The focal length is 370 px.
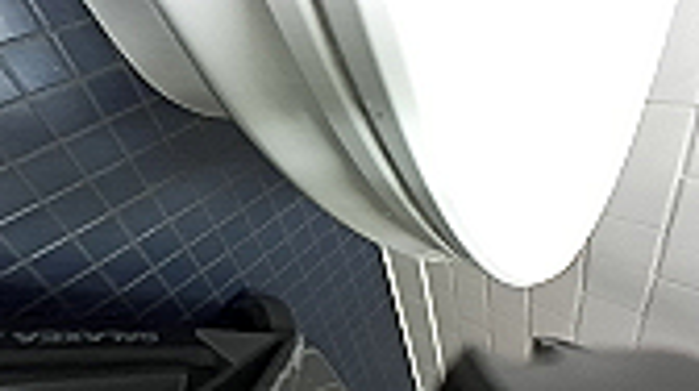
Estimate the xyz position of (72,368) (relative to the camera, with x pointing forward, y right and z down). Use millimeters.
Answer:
(311, -228, 136)

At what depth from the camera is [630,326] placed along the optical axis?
558mm

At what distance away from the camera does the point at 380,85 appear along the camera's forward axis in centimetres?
10.5

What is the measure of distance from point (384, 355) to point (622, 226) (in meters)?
0.745

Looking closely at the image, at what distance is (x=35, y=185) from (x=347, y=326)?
68.5 cm

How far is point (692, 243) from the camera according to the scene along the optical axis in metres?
0.436

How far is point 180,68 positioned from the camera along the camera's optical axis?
0.410 metres

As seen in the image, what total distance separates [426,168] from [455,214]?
32mm

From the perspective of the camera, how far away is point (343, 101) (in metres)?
0.117

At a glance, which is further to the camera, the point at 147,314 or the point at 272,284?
the point at 272,284

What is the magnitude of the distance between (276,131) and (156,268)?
482mm

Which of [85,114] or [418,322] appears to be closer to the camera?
[85,114]

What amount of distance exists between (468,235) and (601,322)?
58.4 cm

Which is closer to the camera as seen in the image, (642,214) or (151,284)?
(642,214)

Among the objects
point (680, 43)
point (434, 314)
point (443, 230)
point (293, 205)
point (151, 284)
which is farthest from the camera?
point (434, 314)

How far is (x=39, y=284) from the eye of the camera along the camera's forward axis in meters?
0.456

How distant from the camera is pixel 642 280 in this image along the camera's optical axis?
1.656 feet

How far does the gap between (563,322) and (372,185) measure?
658 mm

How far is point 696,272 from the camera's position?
450mm

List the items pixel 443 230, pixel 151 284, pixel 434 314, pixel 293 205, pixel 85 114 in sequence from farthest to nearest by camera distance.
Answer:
pixel 434 314
pixel 293 205
pixel 151 284
pixel 85 114
pixel 443 230

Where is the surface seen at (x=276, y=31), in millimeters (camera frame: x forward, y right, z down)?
(119, -22, -56)

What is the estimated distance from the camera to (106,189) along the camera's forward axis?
48.5cm

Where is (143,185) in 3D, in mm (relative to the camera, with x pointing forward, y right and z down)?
(515, -278, -29)
